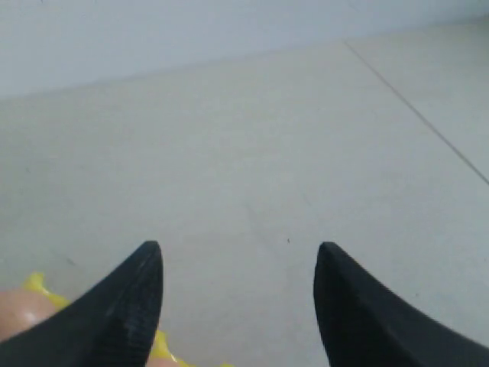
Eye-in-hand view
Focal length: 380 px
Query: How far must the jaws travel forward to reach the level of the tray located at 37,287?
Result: approximately 0.109 meters
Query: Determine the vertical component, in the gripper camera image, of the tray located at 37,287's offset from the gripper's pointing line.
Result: down 0.090 meters
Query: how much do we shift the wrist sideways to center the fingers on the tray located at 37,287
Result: left 0.135 meters
